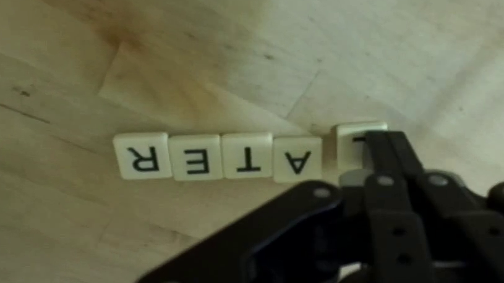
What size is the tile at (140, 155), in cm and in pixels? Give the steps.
True size ~ 1.8 cm
Opposite edges: (116, 157), (168, 154)
Size in pixels = sqrt((168 - 116)**2 + (157 - 154)**2) = 52 px
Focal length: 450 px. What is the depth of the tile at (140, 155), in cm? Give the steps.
Depth = focal length * true size / size in pixels = 450 * 1.8 / 52 = 15.6 cm
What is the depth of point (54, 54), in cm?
14.5
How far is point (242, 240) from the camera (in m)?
0.100
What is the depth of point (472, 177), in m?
0.191
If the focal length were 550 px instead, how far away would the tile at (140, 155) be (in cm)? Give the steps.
Depth = focal length * true size / size in pixels = 550 * 1.8 / 52 = 19.0 cm
